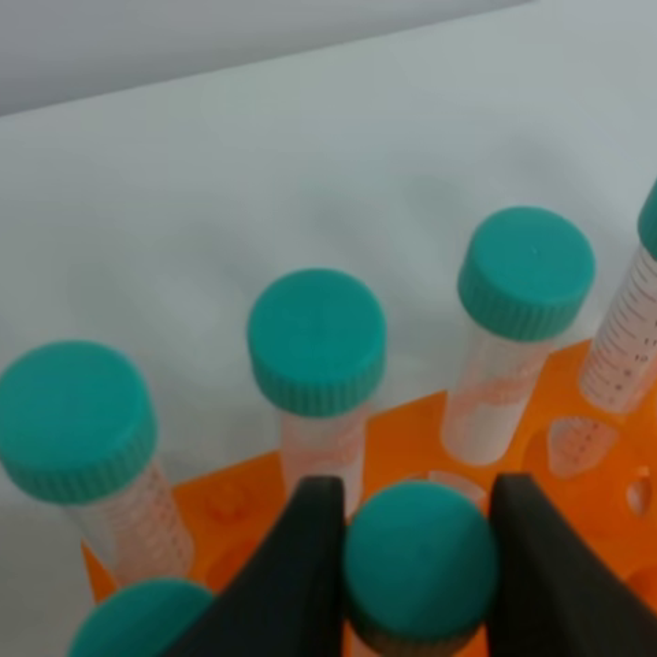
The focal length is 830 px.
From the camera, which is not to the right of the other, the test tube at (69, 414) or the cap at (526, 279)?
The test tube.
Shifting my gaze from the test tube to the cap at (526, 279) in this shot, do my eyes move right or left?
Right.
